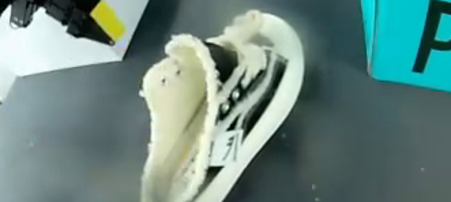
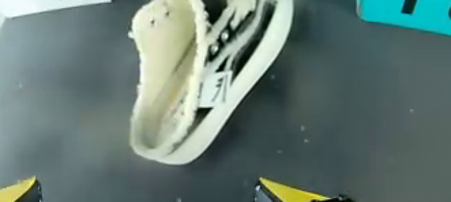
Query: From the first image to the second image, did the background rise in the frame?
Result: Yes.
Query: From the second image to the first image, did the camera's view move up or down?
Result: Up.
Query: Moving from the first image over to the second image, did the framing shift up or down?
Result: Down.
